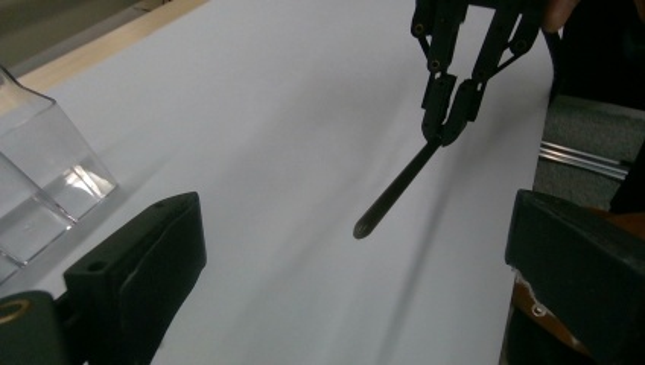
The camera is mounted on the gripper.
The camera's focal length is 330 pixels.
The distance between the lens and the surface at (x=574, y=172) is 1.15m.
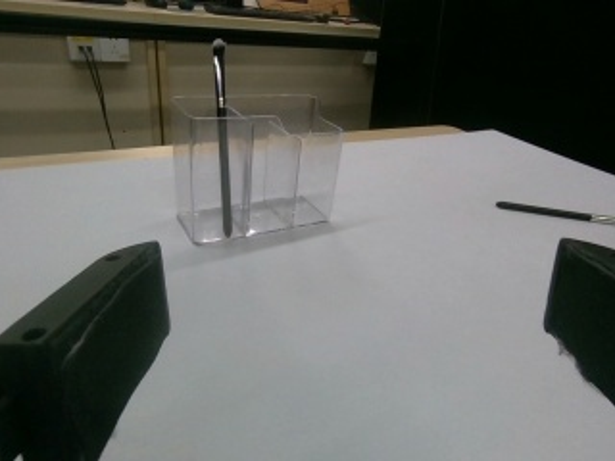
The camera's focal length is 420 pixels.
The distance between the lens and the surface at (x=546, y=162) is 0.61m.
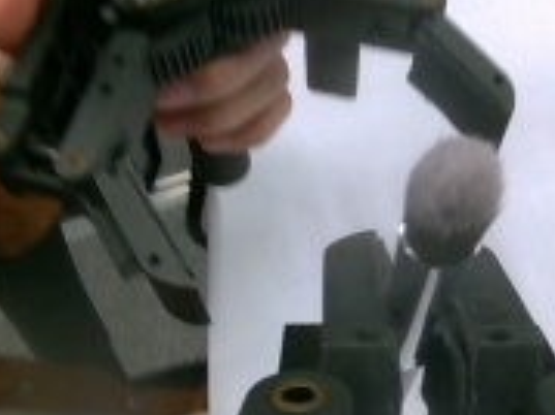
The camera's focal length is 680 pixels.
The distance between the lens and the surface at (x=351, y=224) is 0.35m.
